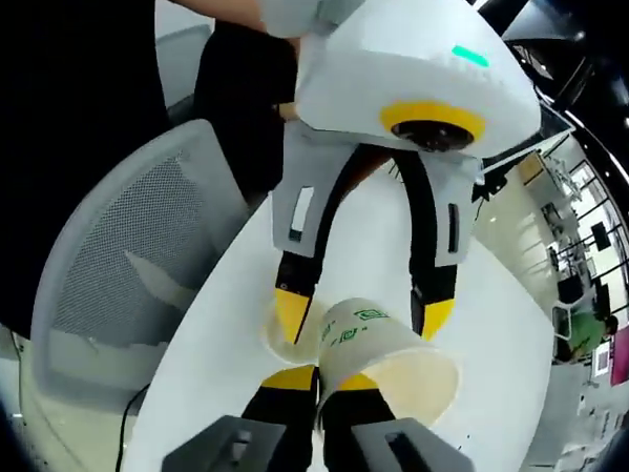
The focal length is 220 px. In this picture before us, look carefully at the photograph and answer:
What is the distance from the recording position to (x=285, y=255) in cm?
11.7

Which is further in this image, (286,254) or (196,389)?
(196,389)

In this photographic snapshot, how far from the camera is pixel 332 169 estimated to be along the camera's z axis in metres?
0.099

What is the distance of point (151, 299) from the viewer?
304mm

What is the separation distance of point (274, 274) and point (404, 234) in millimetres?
267

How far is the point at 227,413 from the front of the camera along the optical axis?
0.215 meters

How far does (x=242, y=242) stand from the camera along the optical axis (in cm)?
33.8

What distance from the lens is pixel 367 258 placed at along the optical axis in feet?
1.232

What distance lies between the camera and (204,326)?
0.267 metres

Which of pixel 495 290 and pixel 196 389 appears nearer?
pixel 196 389

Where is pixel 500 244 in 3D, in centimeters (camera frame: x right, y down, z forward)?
(181.8, 2.5, 160.5)

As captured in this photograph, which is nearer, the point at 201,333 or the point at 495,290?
the point at 201,333

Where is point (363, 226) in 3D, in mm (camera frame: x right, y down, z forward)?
(92, -18, 405)

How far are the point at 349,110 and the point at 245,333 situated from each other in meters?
0.300

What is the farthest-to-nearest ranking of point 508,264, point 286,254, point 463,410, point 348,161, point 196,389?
point 508,264 > point 463,410 > point 196,389 > point 286,254 > point 348,161

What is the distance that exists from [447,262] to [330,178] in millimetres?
78

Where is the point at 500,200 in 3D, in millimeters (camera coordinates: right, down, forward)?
(2243, -510, 1966)

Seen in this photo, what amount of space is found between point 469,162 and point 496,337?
0.548 metres

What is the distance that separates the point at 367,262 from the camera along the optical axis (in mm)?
372

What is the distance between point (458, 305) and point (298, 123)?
0.465 meters

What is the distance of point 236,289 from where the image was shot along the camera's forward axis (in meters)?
0.303

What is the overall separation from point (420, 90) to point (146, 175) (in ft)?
1.026

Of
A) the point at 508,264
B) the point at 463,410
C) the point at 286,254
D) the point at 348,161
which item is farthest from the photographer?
the point at 508,264
